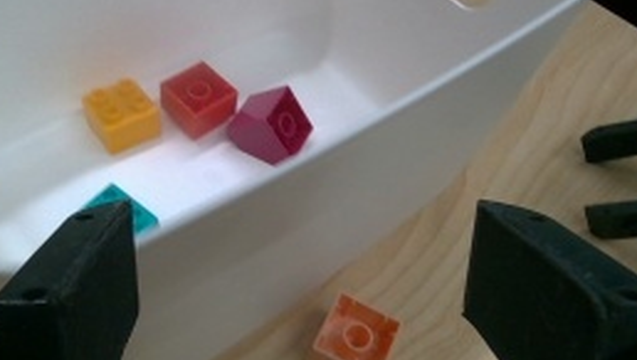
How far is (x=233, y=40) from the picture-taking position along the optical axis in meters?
0.346

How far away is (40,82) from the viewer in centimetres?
26.6

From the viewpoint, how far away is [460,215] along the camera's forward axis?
1.041 ft

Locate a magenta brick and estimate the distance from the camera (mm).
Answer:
(272, 124), 286 mm

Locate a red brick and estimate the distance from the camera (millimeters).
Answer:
(198, 99), 291 millimeters

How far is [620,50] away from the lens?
0.450 m

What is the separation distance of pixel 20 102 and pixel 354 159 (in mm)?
205

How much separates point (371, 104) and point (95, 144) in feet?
0.550

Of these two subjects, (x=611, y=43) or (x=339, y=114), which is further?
(x=611, y=43)

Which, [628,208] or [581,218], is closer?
[628,208]

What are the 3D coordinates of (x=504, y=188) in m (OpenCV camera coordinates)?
(0.110, 0.006, 0.337)

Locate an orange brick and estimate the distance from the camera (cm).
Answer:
(122, 117), 27.5 cm

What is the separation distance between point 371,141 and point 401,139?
0.021m

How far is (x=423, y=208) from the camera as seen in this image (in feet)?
1.032

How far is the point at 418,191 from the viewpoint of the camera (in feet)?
0.810

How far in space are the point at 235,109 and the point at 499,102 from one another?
0.479 ft

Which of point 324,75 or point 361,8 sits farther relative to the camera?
point 324,75

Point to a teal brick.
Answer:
[144,218]

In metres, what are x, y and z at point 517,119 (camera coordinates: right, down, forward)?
(0.130, -0.040, 0.376)

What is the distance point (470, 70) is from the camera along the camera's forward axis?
0.514 feet

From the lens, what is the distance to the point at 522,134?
369mm
